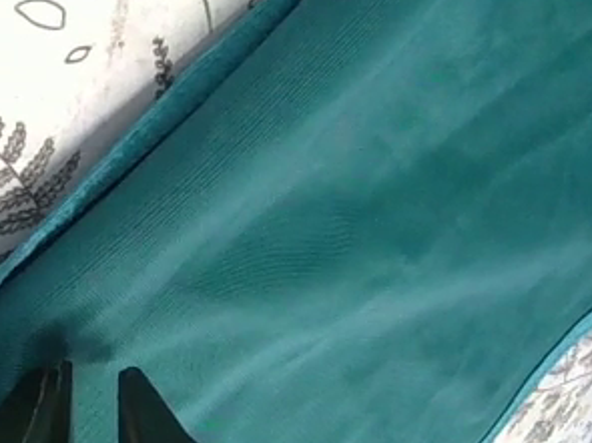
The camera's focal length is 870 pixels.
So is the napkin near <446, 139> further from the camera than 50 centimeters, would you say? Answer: no
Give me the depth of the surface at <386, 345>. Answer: 23.6 centimeters
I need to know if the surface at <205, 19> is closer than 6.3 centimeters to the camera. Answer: no
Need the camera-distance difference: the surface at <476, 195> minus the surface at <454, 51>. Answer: 4.1 centimeters
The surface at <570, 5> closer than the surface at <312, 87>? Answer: no
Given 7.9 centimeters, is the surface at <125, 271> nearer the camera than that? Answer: no
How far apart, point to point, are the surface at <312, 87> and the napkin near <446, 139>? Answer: 6.7 centimeters
